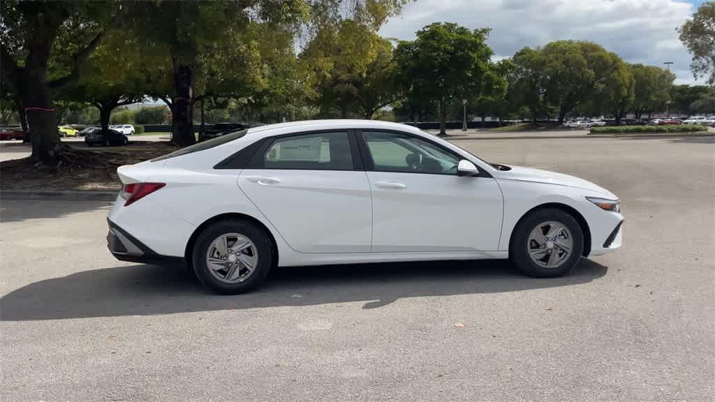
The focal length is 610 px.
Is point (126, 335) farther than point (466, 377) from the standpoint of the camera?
Yes

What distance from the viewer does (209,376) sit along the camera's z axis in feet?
12.6

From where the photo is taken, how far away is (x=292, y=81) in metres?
34.9

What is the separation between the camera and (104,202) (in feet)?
40.0

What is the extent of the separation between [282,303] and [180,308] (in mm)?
864

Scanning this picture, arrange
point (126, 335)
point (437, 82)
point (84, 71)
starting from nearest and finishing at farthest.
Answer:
point (126, 335), point (84, 71), point (437, 82)

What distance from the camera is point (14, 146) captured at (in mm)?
39156

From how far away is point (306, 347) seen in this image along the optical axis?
431 cm

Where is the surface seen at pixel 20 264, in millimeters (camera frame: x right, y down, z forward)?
(-3774, 708, 6875)

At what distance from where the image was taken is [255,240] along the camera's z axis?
546 cm

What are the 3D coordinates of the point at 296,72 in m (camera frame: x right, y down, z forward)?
(-2.48, -5.23, 24.94)

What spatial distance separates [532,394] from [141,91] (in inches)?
1395

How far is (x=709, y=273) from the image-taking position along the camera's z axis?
6.19 meters

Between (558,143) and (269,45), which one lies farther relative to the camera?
(558,143)

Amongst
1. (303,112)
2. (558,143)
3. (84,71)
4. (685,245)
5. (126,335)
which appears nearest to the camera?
(126,335)

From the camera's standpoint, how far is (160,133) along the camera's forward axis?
73562 mm

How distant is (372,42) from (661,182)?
10.2 m

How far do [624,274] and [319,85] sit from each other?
45.6 meters

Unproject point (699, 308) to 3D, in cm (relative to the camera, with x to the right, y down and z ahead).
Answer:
(282, 89, 507)

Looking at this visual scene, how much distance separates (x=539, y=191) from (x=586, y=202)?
51 centimetres

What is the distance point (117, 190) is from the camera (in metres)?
12.8

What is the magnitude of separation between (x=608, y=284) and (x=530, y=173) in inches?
50.9
